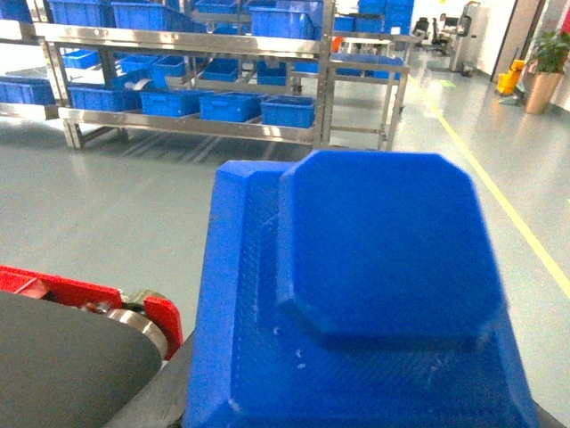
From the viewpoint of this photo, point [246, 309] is 6.1 centimetres away.
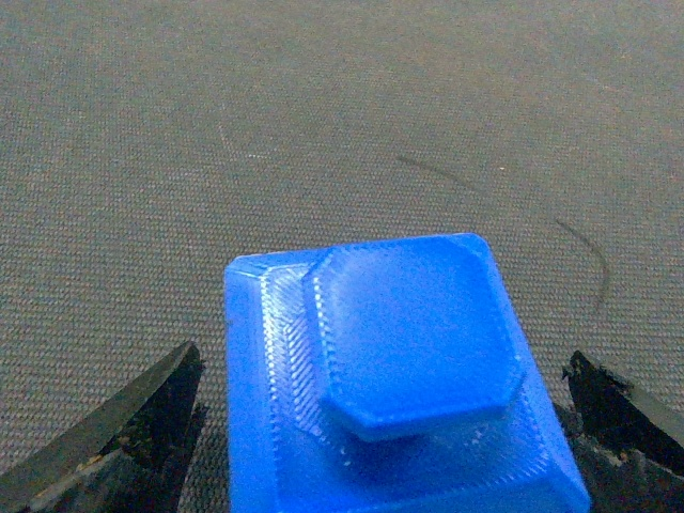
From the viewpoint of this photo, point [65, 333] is 13.1 centimetres away.
